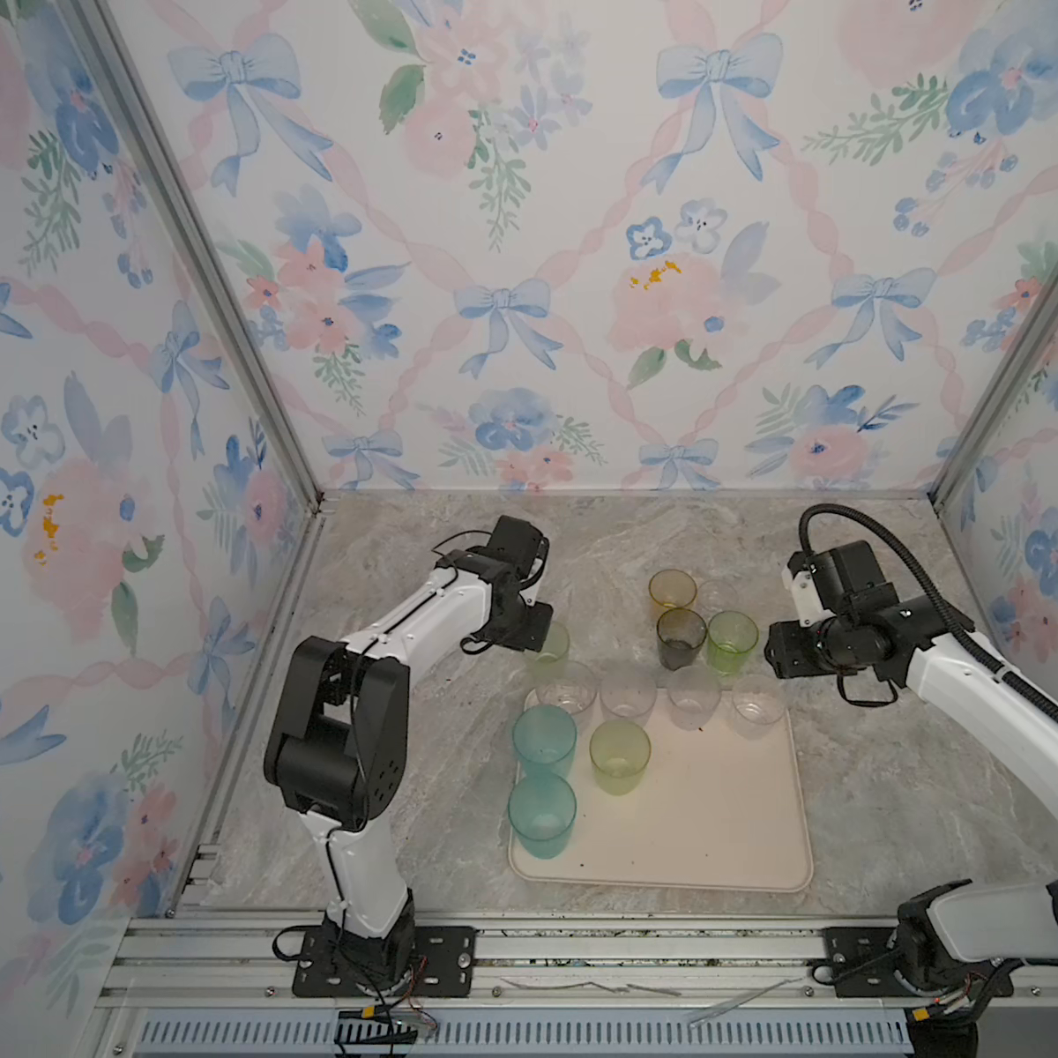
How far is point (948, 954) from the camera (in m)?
0.639
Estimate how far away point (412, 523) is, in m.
1.207
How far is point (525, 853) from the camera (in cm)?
81.7
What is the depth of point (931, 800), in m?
0.885
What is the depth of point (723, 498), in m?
1.260
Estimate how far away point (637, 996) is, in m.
0.736
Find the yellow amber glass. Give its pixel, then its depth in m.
(672, 588), 1.025 m
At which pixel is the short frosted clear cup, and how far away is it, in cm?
(694, 696), 97.1 cm
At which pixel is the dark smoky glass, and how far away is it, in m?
(681, 631), 1.008 m
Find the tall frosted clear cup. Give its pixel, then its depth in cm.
(629, 689), 93.6 cm
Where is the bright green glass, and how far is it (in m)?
(727, 637), 1.044 m
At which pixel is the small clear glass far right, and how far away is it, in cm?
(756, 702), 94.7 cm
